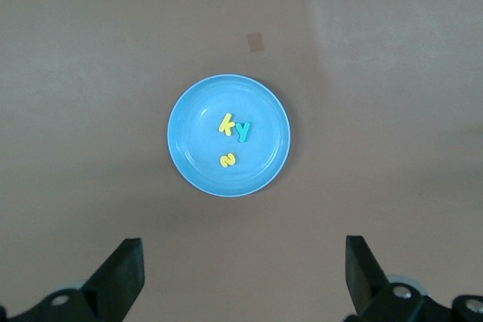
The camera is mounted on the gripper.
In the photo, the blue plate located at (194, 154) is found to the left of the gripper.
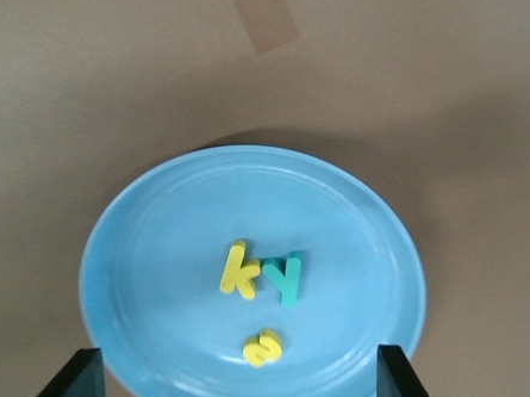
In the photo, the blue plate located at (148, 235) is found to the left of the gripper.
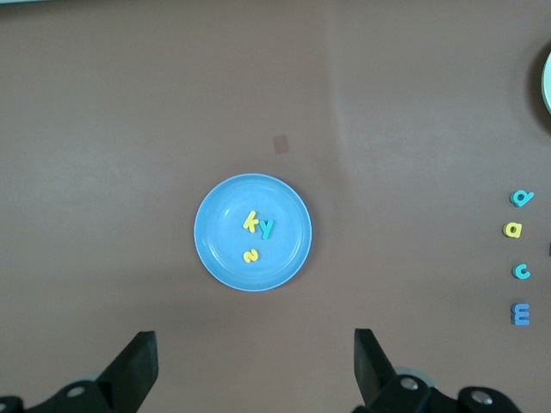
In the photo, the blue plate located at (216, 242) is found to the left of the gripper.
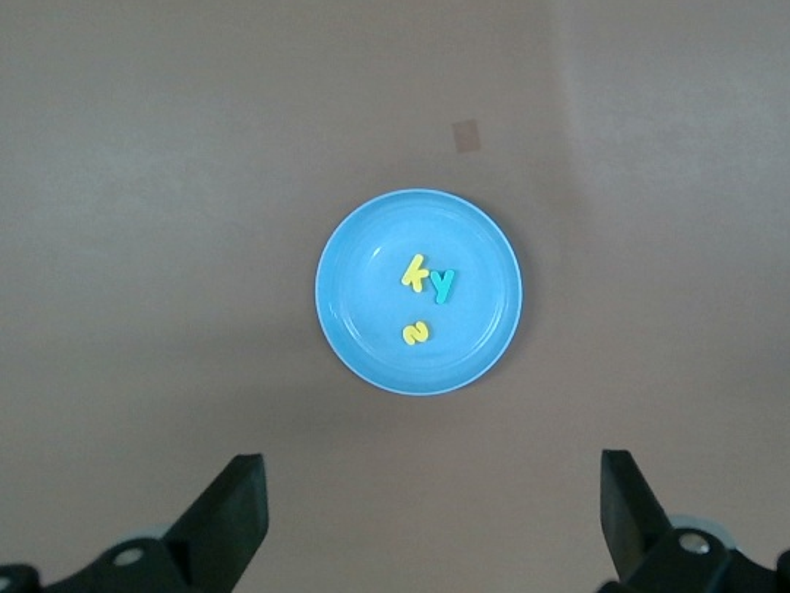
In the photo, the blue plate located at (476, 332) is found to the right of the gripper.
